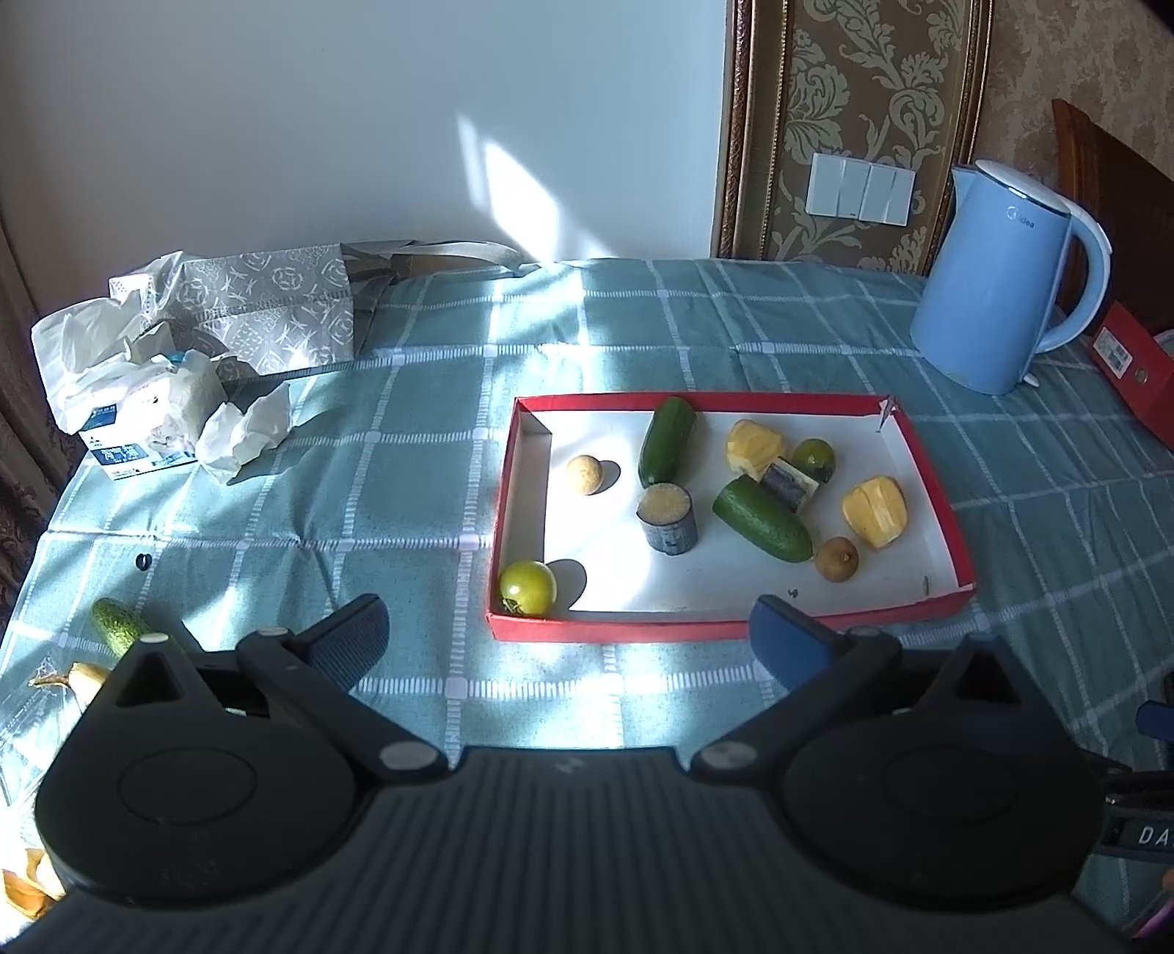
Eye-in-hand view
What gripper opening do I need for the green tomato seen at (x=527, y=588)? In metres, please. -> 0.032 m
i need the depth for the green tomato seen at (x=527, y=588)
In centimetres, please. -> 30.1 cm
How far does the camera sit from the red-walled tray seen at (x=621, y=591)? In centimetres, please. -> 33.1 cm
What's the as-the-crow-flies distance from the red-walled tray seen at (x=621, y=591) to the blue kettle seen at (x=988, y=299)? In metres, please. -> 0.470 m
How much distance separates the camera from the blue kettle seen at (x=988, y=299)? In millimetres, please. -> 414 mm
